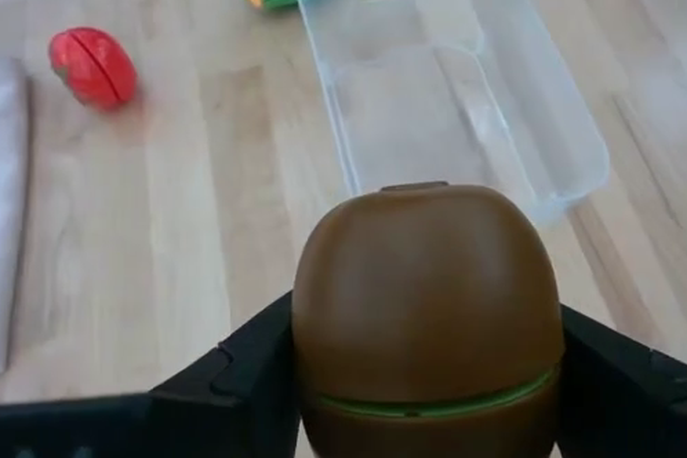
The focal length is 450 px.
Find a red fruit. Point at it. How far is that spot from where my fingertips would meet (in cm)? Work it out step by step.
Where the fingertips would meet: at (430, 319), depth ≈ 11.0 cm
Red fruit: at (91, 65), depth ≈ 30.1 cm
Forward = object depth - fingertip depth = 30.1 - 11.0 = 19.1 cm
Right of the fingertips ≈ -21.2 cm
Down from the fingertips ≈ -13.8 cm
Total distance = √(forward² + right² + down²) = √(19.1² + (-21.2)² + (-13.8)²) = 31.7 cm
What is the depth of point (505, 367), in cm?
7.1
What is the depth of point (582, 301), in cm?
28.4
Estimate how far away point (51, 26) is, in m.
0.370
